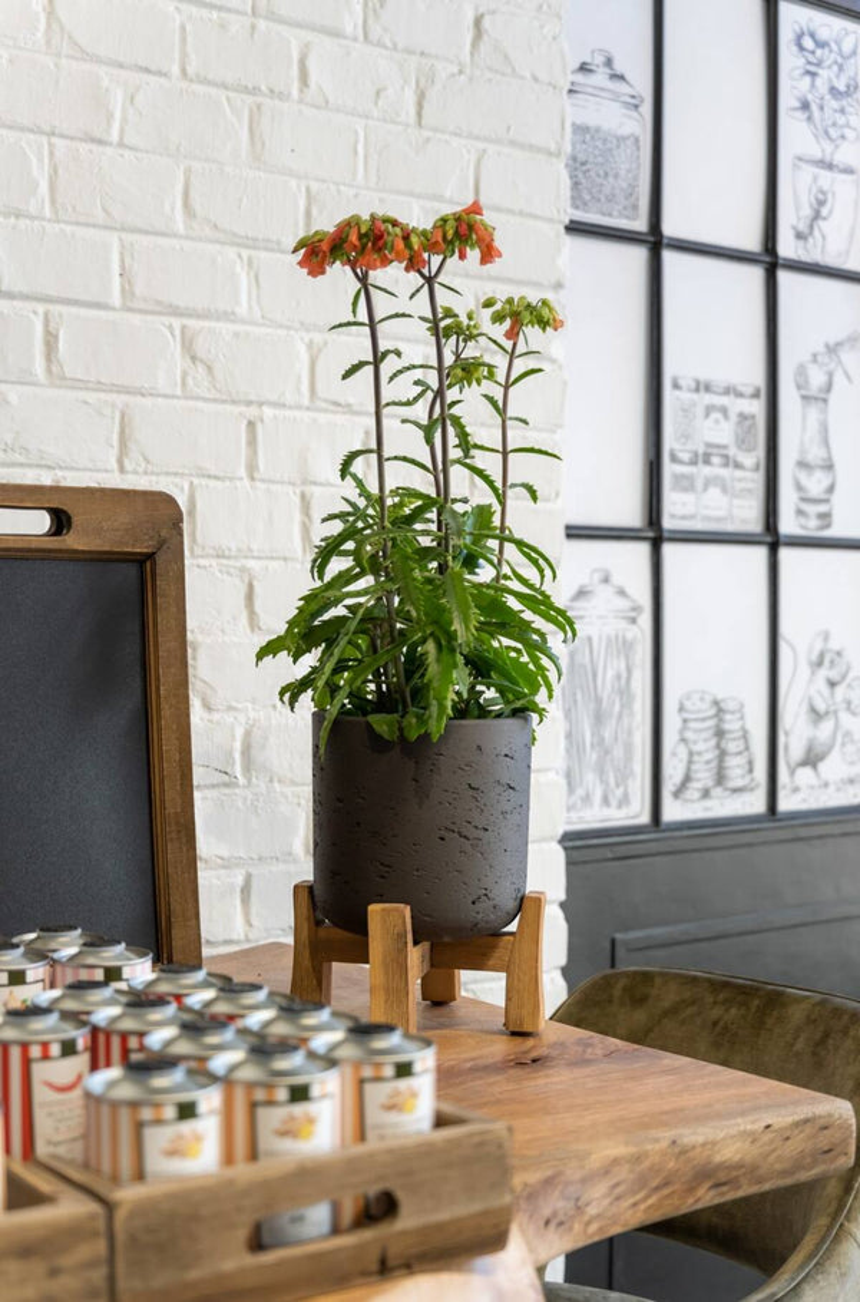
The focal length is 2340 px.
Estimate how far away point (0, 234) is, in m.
2.292
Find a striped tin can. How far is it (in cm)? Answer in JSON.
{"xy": [281, 1122], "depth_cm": 148.2}
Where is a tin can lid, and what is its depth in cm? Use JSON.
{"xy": [149, 1081], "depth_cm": 146.0}
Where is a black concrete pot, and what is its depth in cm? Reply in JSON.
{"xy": [423, 826], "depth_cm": 196.8}
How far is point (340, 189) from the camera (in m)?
2.498
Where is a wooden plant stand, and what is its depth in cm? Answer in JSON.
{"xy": [420, 962], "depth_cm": 201.1}
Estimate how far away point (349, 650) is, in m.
2.049
